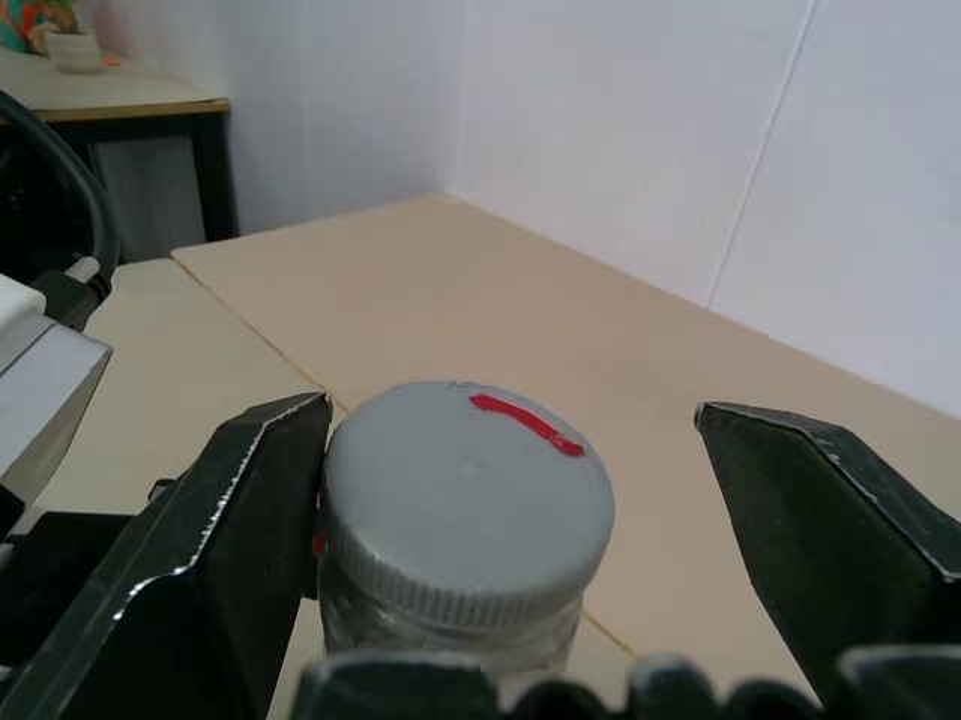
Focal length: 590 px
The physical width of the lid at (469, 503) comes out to 4.0 cm.
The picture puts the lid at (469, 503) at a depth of 7.8 cm.
